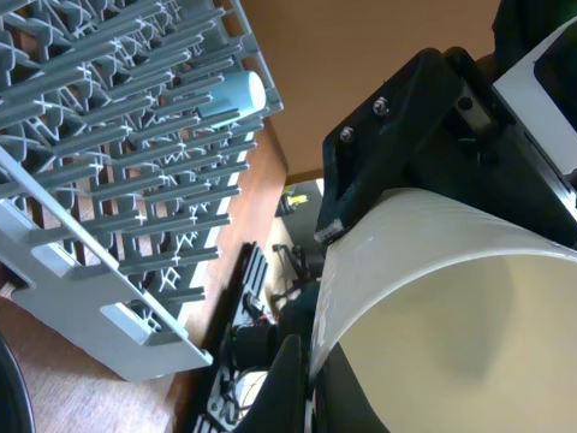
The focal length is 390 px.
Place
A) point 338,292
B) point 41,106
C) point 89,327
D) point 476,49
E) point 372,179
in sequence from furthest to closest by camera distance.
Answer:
point 476,49, point 89,327, point 41,106, point 372,179, point 338,292

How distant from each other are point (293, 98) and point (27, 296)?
66.7 centimetres

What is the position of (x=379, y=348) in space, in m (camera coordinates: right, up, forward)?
(0.030, -0.044, 0.127)

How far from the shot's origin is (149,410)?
42.2 centimetres

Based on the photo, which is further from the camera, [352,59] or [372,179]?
[352,59]

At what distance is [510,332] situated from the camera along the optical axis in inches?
4.51

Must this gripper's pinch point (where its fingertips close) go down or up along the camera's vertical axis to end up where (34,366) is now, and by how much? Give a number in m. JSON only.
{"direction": "down", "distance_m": 0.085}

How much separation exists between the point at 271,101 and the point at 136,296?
18.30 inches

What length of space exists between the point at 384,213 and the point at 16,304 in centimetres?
32.7

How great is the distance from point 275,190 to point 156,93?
411 mm

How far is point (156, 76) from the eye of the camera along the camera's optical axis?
0.41 meters

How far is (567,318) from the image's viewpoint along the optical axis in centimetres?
9.7

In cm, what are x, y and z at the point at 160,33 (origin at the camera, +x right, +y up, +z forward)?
(-16.6, 24.0, 52.0)

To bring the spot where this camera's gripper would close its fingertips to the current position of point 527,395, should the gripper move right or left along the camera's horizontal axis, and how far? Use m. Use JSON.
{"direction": "right", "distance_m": 0.063}

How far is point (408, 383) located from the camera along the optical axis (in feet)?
0.40

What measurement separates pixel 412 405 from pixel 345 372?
0.06m

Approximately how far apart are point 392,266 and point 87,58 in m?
0.36

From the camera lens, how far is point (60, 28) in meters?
0.38

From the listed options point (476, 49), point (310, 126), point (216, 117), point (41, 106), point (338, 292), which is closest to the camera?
point (338, 292)

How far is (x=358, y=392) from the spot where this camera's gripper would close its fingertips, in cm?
3.1

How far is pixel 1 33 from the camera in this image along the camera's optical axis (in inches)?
12.73

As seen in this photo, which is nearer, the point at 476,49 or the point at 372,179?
the point at 372,179

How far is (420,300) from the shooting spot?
12.9cm

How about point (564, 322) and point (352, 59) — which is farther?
point (352, 59)

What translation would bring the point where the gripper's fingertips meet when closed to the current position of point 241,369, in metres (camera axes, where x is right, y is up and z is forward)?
(-0.069, -0.175, 0.442)

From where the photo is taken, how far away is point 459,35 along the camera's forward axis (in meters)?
0.70

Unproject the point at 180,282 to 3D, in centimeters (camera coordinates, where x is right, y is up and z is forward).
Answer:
(-12.8, -7.9, 47.8)
